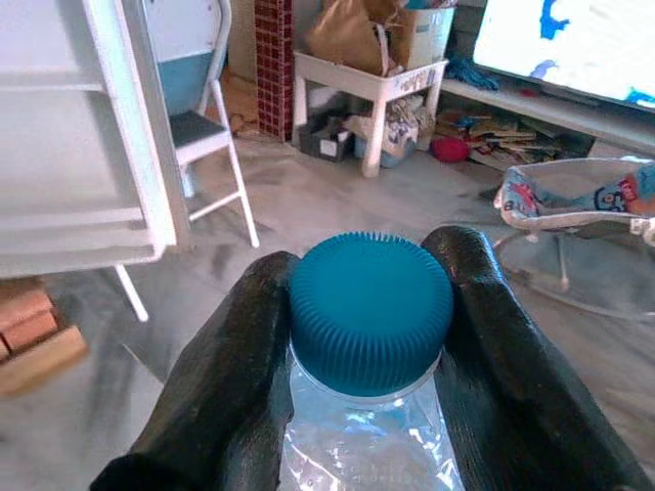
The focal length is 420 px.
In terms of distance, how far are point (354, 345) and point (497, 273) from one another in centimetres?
3.0

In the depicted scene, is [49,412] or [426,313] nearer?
[426,313]

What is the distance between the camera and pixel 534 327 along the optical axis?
0.210 feet

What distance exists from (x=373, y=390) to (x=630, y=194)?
4.833ft

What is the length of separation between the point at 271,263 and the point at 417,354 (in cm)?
3.3

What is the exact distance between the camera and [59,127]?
2.268 ft

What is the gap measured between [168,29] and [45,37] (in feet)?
0.90

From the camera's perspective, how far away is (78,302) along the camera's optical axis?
1.07m

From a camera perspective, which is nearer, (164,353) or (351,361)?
(351,361)

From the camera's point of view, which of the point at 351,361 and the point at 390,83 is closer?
the point at 351,361

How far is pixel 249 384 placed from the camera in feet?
0.19

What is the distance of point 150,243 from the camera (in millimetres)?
777

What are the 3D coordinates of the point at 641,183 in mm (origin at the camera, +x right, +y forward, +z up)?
(944, 1222, 179)

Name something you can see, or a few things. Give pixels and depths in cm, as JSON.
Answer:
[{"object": "ribbed teal cap", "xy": [369, 311], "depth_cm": 7.2}]

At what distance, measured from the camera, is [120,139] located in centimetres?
72.6

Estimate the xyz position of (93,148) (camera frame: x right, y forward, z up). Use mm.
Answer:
(-414, 727, 168)

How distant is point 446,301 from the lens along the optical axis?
7.4cm

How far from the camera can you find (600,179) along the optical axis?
127.7cm
